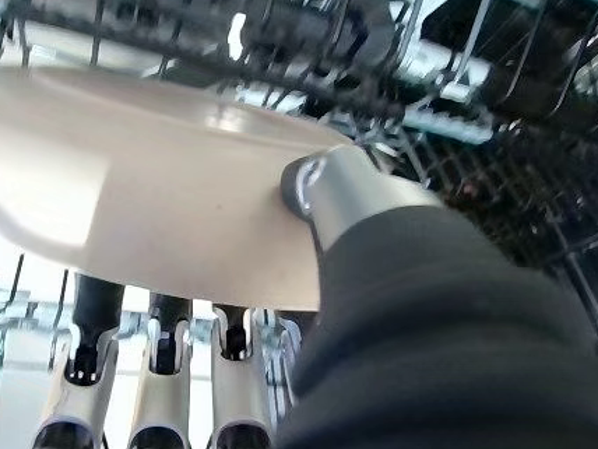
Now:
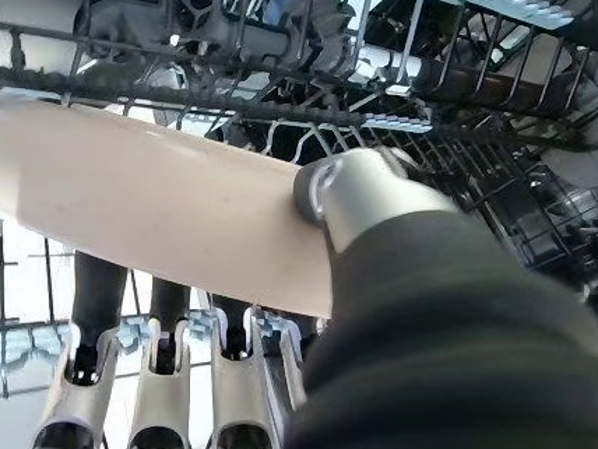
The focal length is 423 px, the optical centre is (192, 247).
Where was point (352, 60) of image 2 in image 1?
[400, 54]
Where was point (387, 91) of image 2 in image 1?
[442, 93]
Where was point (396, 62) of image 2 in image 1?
[456, 62]
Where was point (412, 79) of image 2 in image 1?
[477, 85]
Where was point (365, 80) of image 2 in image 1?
[417, 79]
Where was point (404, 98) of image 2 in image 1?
[462, 103]
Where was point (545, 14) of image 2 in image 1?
out of view
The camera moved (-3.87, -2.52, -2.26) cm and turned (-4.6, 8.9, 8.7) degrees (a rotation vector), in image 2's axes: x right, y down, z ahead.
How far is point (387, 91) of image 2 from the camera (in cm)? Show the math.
Same point in image 1: (442, 93)
Lens distortion: small
Corrected for the turn = (442, 93) rotated by (4.6, -8.9, -8.7) degrees = (340, 36)
Parallax in y = 36 - 91 = -55 px
Pixels from centre = 36 - 247 = -211 px
Depth = (focal length * move down - pixels from centre * move ahead) / parallax = (423 * (-2.52) - (-211) * (-2.26)) / (-55) = (-1065.96 - 476.86) / (-55) = -1542.82 / (-55) = 28.1 cm
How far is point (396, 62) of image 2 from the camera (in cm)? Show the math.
Same point in image 1: (456, 62)
Lens distortion: small
Corrected for the turn = (456, 62) rotated by (4.6, -8.9, -8.7) degrees = (350, 4)
Parallax in y = 4 - 62 = -58 px
Pixels from centre = 4 - 247 = -243 px
Depth = (focal length * move down - pixels from centre * move ahead) / parallax = (423 * (-2.52) - (-243) * (-2.26)) / (-58) = (-1065.96 - 549.18) / (-58) = -1615.14 / (-58) = 27.8 cm
